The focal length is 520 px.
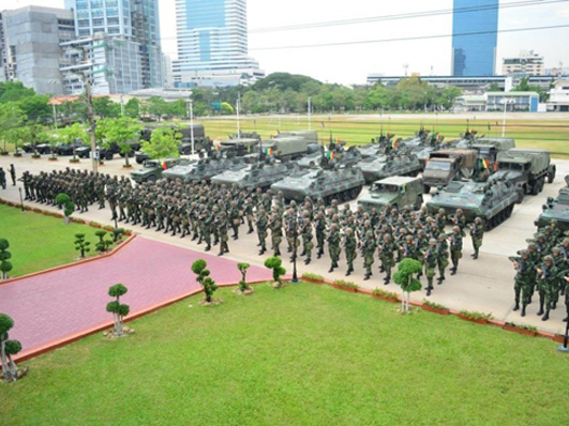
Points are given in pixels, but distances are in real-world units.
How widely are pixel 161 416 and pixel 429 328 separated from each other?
5.43 m

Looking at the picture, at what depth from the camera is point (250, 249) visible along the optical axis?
1670cm

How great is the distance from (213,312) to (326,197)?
11.3m

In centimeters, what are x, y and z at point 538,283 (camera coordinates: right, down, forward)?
(521, 144, 1064)

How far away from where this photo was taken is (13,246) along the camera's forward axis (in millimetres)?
17488

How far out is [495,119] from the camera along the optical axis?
5920 cm

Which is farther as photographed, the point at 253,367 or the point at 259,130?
the point at 259,130

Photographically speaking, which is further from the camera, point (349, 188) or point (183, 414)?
point (349, 188)

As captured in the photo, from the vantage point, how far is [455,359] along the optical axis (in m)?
8.99

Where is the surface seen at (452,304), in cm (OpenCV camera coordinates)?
(378, 206, 1168)

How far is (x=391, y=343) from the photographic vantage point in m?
9.63

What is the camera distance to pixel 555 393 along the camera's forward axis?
25.9 feet

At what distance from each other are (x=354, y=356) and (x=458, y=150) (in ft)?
62.5

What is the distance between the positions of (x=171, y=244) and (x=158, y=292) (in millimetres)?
4718

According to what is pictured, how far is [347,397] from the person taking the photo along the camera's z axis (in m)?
7.86

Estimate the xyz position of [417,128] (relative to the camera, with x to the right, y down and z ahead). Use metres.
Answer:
(14.27, -9.03, 55.80)

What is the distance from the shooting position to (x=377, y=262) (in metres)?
15.0

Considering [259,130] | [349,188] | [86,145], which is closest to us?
[349,188]

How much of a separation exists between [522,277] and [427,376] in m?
3.82

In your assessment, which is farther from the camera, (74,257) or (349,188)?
(349,188)

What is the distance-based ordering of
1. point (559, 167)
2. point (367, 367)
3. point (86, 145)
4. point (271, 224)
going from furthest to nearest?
point (86, 145)
point (559, 167)
point (271, 224)
point (367, 367)

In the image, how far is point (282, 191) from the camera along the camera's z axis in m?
21.5

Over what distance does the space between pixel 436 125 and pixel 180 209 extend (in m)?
45.2
